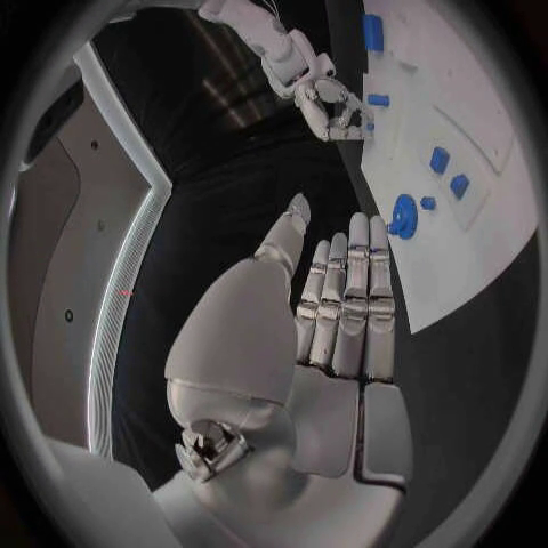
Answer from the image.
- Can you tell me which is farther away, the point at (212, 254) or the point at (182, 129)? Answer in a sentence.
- Given the point at (212, 254) and the point at (182, 129), the farther one from the lens is the point at (182, 129).
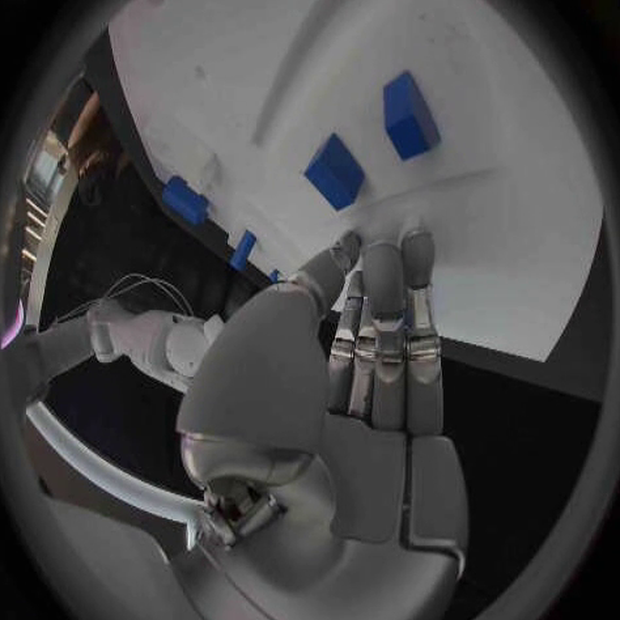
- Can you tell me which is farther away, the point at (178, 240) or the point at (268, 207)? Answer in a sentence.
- Given the point at (178, 240) and the point at (268, 207), the farther one from the lens is the point at (178, 240).
